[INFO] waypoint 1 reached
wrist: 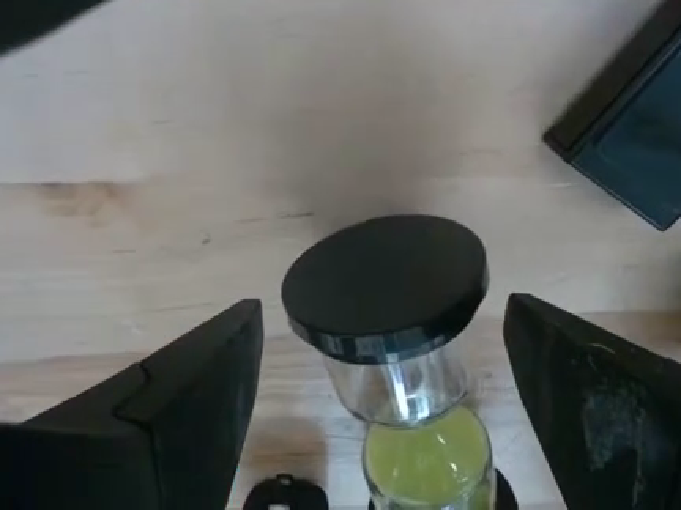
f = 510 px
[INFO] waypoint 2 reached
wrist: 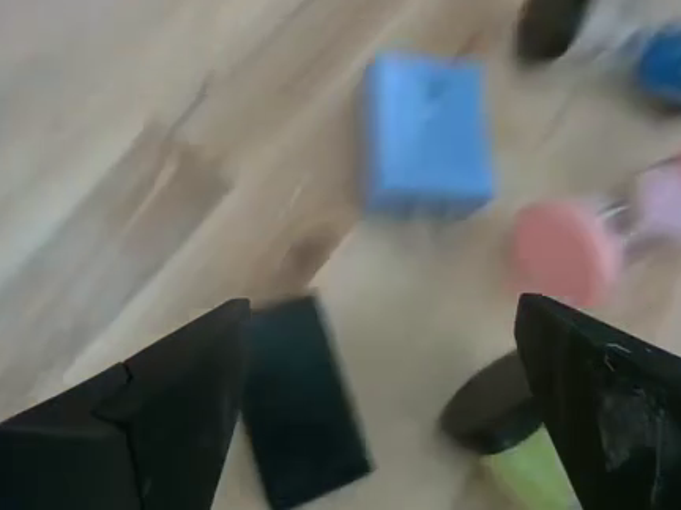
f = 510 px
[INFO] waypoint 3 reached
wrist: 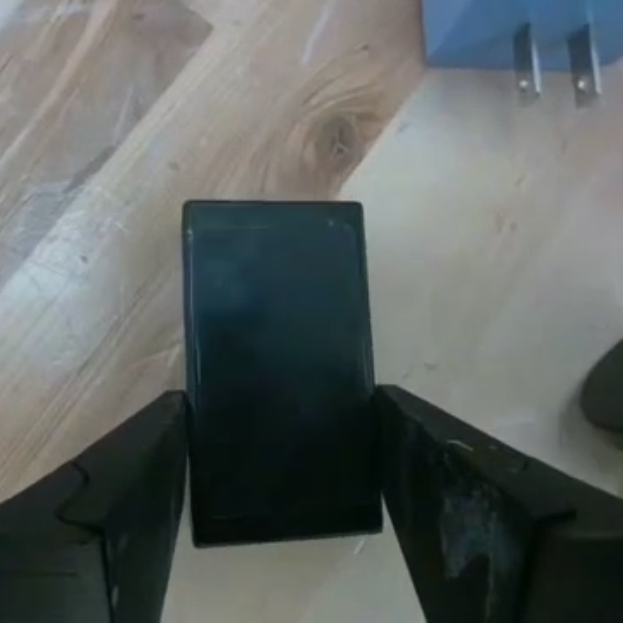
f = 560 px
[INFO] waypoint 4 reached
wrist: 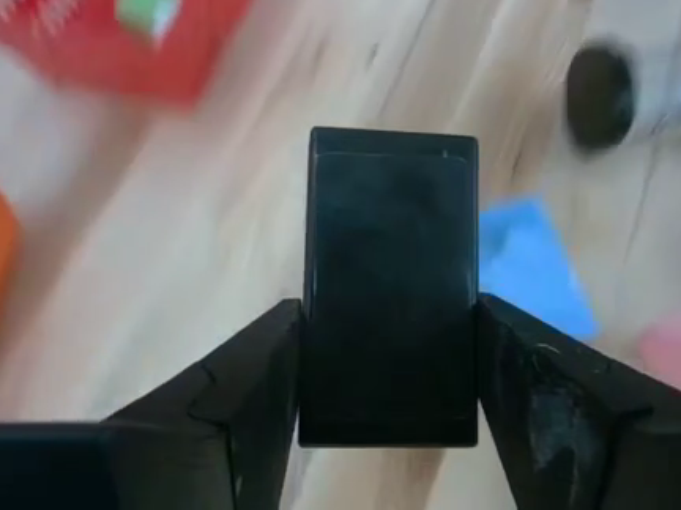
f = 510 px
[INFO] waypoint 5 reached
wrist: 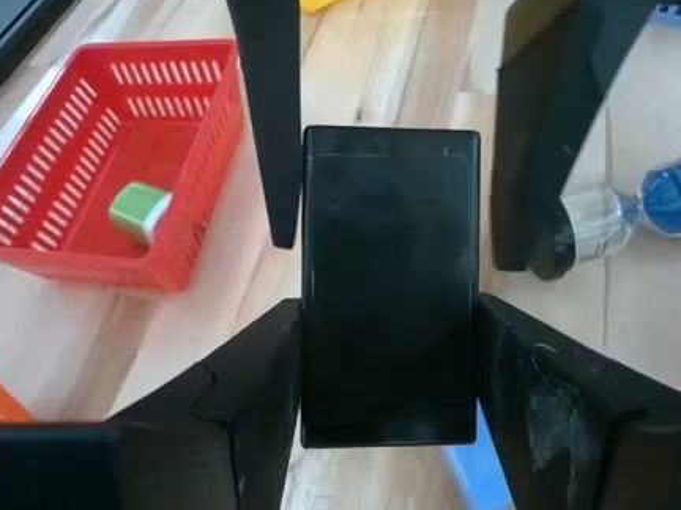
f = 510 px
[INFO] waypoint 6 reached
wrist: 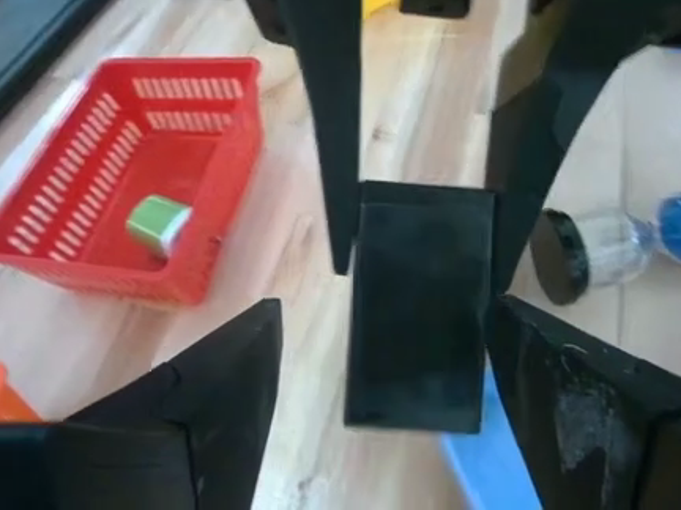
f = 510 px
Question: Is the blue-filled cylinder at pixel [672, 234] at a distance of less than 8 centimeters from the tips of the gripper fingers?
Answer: No.

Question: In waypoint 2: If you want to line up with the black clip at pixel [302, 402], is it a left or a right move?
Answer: Left.

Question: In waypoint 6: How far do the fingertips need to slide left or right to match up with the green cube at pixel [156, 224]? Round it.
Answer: 11 centimeters left.

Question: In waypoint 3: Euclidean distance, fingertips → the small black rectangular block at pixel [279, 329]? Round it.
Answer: 2 centimeters.

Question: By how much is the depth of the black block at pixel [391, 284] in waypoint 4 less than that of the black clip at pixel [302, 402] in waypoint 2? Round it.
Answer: 6 centimeters.

